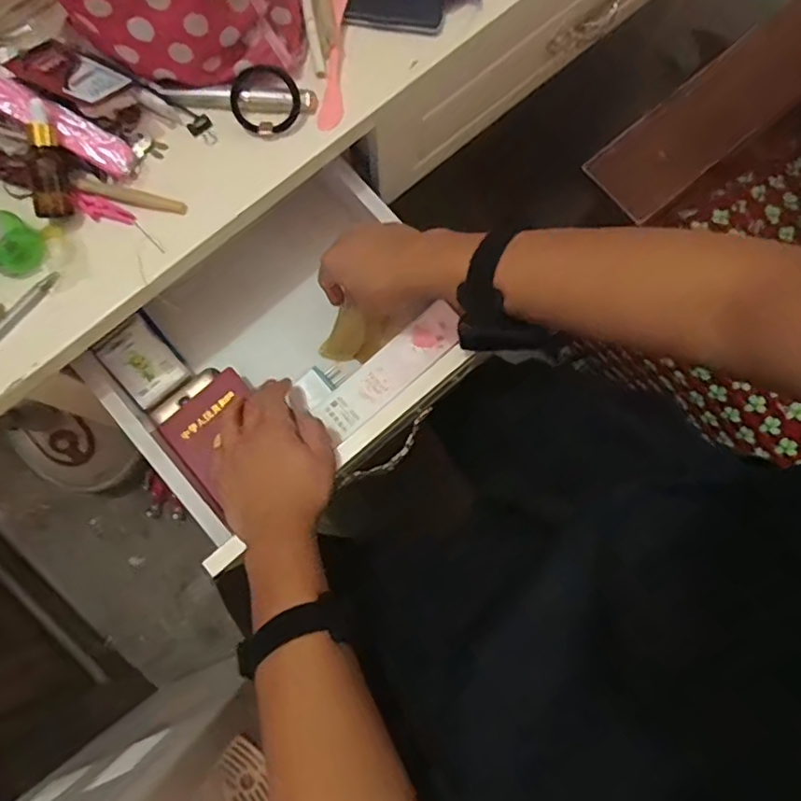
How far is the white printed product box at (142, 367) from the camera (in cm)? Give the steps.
Endpoints: (114, 329), (170, 395)
Real size ≈ 8.2 cm
Size in pixels = √((170 - 114)² + (395 - 329)²) = 87 px
Focal length ≈ 620 px
Distance from the camera = focal length × real size / size in pixels = 620 × 8.2 / 87 = 58.4 cm
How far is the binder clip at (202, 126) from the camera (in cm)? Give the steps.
Endpoints: (205, 113), (205, 140)
Real size ≈ 2.2 cm
Size in pixels = 140 - 113 = 27 px
Distance from the camera = focal length × real size / size in pixels = 620 × 2.2 / 27 = 50.5 cm
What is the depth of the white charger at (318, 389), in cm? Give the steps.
Endpoints: (304, 399), (347, 365)
Real size ≈ 5.3 cm
Size in pixels = √((347 - 304)² + (399 - 365)²) = 55 px
Distance from the camera = focal length × real size / size in pixels = 620 × 5.3 / 55 = 59.7 cm
